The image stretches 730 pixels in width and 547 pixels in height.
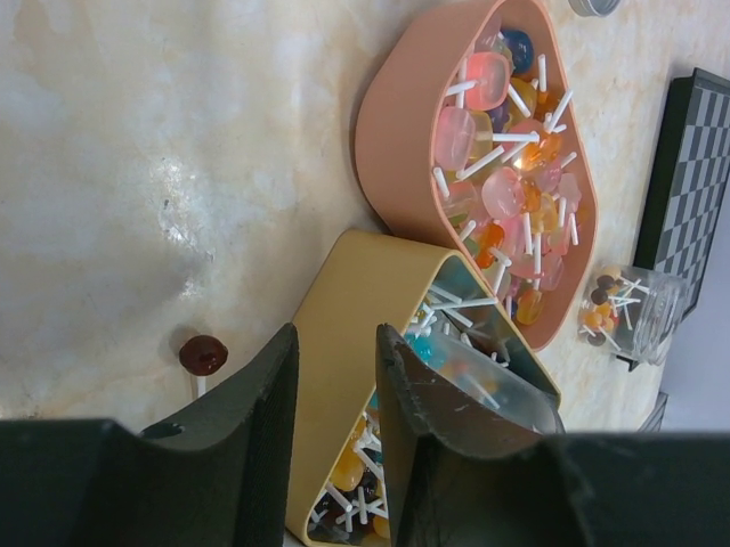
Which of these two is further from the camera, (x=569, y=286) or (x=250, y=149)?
(x=569, y=286)

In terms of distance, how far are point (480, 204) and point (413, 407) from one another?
0.140m

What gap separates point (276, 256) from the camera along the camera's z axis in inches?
7.30

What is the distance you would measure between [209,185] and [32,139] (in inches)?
2.03

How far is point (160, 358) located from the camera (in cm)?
15.9

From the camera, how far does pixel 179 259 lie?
6.15 inches

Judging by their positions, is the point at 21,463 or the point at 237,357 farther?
the point at 237,357

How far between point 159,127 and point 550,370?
1.285 feet

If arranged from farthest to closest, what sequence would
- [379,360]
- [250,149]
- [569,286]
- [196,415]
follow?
1. [569,286]
2. [250,149]
3. [379,360]
4. [196,415]

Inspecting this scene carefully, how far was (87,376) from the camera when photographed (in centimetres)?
14.2

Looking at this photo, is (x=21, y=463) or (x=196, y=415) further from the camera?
(x=196, y=415)

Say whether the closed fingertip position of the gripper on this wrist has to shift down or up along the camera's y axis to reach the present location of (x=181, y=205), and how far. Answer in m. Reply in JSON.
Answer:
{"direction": "up", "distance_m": 0.041}

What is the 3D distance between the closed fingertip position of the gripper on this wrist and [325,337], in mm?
34

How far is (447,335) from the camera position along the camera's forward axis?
22.8cm

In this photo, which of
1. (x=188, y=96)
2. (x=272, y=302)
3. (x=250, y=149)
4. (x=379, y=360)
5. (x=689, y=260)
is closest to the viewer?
(x=379, y=360)

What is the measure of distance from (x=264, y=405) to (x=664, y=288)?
0.489m

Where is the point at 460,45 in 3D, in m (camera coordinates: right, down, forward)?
(0.033, -0.079, 0.172)

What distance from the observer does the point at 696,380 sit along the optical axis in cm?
84.3

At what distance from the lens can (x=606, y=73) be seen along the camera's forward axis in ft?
1.233

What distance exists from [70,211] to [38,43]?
4.2 centimetres

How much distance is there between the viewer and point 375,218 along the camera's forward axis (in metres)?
0.221

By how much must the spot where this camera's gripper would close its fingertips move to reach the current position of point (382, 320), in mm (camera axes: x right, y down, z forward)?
(14, -3, 25)

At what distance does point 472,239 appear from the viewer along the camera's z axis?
215 millimetres

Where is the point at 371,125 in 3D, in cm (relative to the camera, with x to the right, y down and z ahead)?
(0.2, -5.6, 18.7)

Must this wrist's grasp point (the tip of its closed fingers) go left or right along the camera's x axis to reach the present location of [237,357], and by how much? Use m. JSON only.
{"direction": "left", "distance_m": 0.040}

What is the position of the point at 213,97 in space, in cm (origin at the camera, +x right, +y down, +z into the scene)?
(-4.8, -5.5, 15.2)

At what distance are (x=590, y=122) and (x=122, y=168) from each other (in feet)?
1.140
